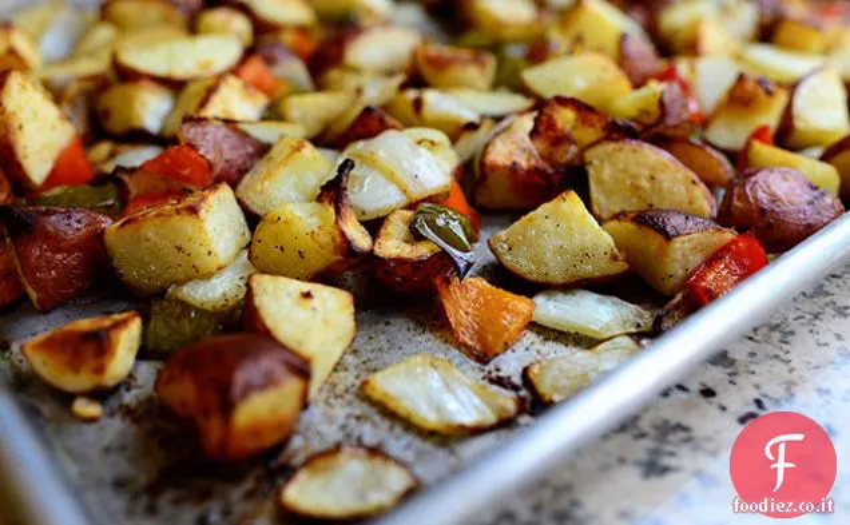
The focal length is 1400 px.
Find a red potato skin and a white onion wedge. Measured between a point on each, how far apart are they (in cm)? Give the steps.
Red potato skin: pixel (778, 207), depth ≈ 38.7 cm
White onion wedge: pixel (439, 396), depth ≈ 32.6 cm
Difference in the image plane ≈ 10.5 cm
Depth difference = 38.7 - 32.6 = 6.1 cm
Straight-line distance = √(difference in the image plane² + depth difference²) = √(10.5² + 6.1²) = 12.1 cm
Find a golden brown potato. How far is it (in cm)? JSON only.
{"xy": [235, 393], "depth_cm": 29.6}
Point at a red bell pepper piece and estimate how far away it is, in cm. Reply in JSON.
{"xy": [726, 269], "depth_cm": 36.5}
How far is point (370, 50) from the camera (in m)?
0.500
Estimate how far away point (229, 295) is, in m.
0.352
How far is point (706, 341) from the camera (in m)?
0.319
